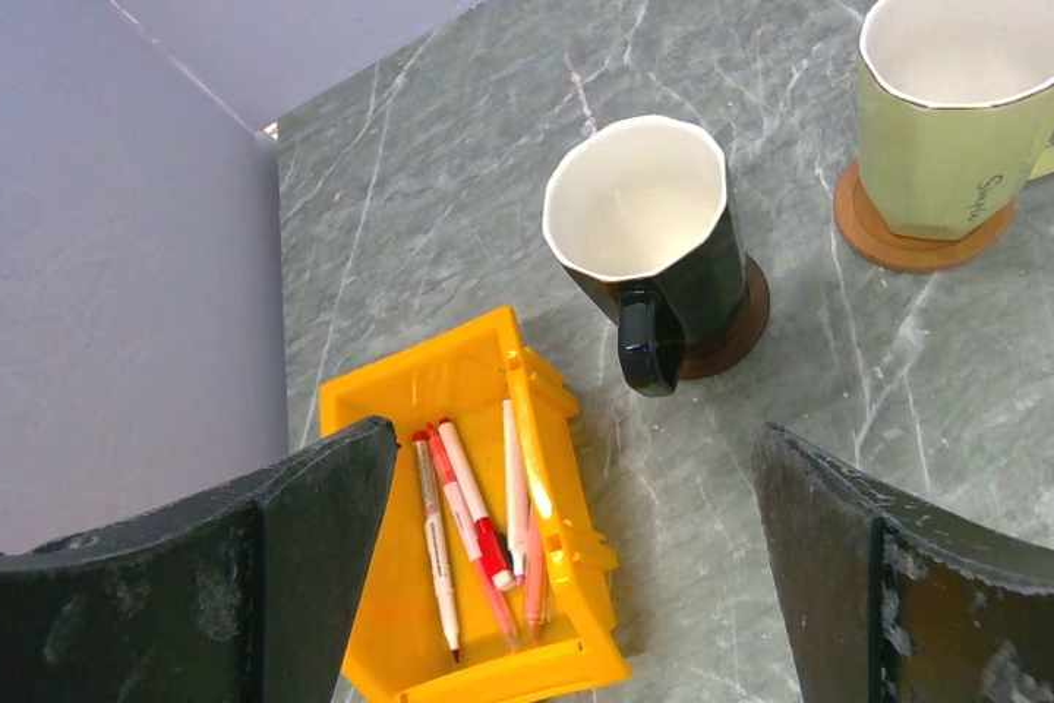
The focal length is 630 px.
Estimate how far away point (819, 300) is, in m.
0.350
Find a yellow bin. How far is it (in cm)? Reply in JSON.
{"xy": [453, 377], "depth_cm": 35.4}
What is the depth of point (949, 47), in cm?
26.8
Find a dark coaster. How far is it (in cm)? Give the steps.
Position in the image: (715, 355)
Opposite edges: (703, 377), (765, 277)
Size in the image = sqrt((765 - 703)^2 + (377 - 277)^2) = 118 px
True size ≈ 6.8 cm
Depth = focal length * true size / size in the image = 630 * 6.8 / 118 = 36.3 cm
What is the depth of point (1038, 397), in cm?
29.5
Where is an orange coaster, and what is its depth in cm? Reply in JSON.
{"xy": [909, 255], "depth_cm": 33.4}
